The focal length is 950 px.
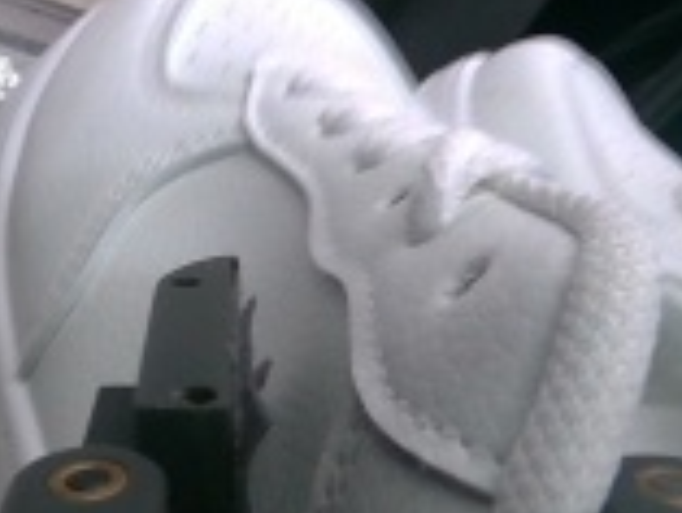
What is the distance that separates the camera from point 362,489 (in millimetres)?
82

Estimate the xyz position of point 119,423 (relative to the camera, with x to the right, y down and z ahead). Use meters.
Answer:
(-0.020, 0.015, 0.084)

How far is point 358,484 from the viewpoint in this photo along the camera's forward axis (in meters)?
0.082

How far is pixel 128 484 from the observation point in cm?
7.1

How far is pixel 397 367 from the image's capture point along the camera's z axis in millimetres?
86

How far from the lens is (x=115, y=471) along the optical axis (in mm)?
73

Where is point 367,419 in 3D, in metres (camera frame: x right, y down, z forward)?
(0.002, 0.014, 0.083)

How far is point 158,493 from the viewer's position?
71mm

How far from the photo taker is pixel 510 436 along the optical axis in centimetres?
7.7

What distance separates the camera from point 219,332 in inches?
3.58

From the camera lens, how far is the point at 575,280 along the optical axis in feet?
0.271
